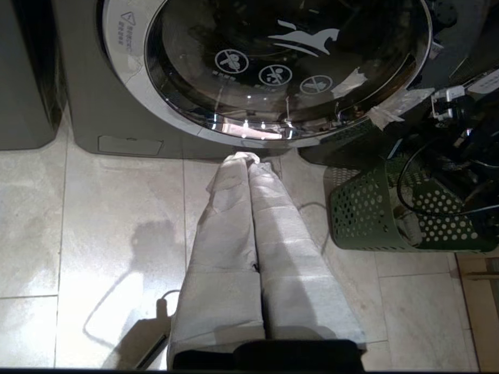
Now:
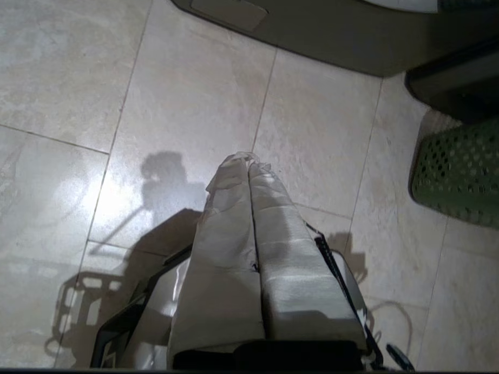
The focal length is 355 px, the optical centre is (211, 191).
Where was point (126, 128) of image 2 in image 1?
[68, 267]
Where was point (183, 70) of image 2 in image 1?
[107, 202]
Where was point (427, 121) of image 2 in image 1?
[328, 178]
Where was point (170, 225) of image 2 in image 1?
[129, 342]
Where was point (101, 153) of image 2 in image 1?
[50, 297]
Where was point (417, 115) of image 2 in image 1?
[318, 175]
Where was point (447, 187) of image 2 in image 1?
[356, 232]
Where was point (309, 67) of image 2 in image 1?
[214, 166]
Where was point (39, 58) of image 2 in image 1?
out of view
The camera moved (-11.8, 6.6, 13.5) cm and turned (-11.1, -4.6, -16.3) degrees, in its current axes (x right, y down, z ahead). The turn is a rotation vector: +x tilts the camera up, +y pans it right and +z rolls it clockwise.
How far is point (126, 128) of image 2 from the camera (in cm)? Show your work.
In image 1: (68, 267)
Lens distortion: small
Without the rotation = (68, 267) rotated by (11.1, 4.6, 16.3) degrees = (96, 160)
Parallax in y = 160 − 128 = 32 px
Pixels from centre = 160 − 191 = -31 px
Depth = (focal length × move down − pixels from centre × move ahead) ÷ parallax = (355 × 6.6 − (-31) × 13.5) ÷ 32 = (2343 − (-418.5)) ÷ 32 = 2761.5 ÷ 32 = 86.3 cm
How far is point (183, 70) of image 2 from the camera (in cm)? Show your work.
In image 1: (107, 202)
Lens distortion: small
Without the rotation = (107, 202) rotated by (11.1, 4.6, 16.3) degrees = (146, 108)
Parallax in y = 108 − 70 = 38 px
Pixels from centre = 108 − 191 = -83 px
Depth = (focal length × move down − pixels from centre × move ahead) ÷ parallax = (355 × 6.6 − (-83) × 13.5) ÷ 38 = (2343 − (-1120.5)) ÷ 38 = 3463.5 ÷ 38 = 91.1 cm
